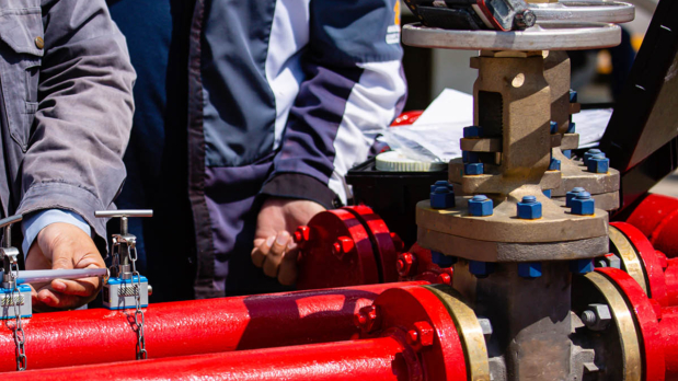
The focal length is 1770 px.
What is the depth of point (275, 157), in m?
2.253
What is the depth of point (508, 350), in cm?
162.8
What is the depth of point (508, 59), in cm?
161.7
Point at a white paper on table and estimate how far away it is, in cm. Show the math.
Location: (458, 116)
Edge pixels: (379, 135), (609, 120)
Size in pixels = sqrt((609 - 379)^2 + (135 - 120)^2) = 230 px
Physical size ≈ 27.8 cm
Depth = focal length * physical size / size in pixels = 1770 * 27.8 / 230 = 213.9 cm
